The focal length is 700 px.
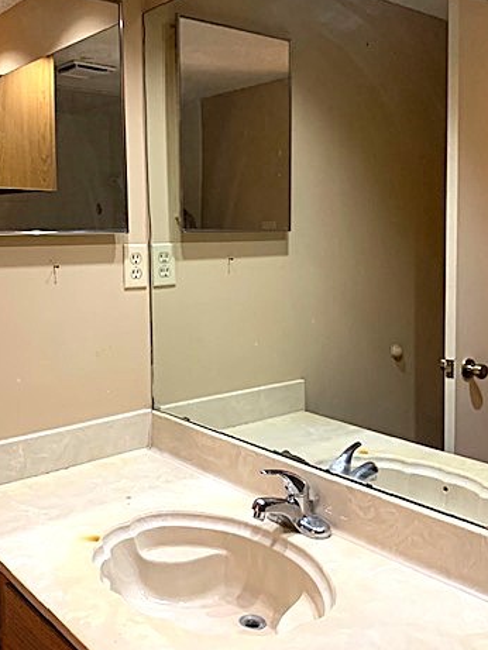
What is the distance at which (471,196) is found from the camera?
4.38 feet

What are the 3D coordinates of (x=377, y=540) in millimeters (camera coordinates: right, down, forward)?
(254, 412, 1359)

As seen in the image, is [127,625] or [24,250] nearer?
[127,625]

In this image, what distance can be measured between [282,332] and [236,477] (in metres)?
0.40

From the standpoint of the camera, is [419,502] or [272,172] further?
[272,172]

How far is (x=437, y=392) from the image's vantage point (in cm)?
143

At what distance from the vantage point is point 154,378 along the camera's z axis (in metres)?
1.98

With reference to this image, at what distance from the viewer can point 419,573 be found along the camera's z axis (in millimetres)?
1269

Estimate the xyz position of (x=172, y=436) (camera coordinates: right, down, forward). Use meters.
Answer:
(-0.19, 0.30, 1.90)

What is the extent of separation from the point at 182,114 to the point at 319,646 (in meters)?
1.36

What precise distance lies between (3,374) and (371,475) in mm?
908

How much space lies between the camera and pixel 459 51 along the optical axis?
1.31 meters

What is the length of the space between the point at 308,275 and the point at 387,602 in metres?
0.84

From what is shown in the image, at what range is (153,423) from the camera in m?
1.97

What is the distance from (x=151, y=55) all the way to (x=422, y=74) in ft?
2.63

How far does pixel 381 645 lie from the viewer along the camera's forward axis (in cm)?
105

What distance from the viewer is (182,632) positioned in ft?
3.55

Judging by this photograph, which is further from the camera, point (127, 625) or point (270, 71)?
point (270, 71)

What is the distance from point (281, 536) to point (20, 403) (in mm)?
744

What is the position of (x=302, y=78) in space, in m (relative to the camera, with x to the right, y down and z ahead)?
(0.14, -0.61, 1.71)

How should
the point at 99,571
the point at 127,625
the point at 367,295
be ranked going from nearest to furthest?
1. the point at 127,625
2. the point at 99,571
3. the point at 367,295

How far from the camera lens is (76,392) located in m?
1.83

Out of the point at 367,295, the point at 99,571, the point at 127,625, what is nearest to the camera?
the point at 127,625
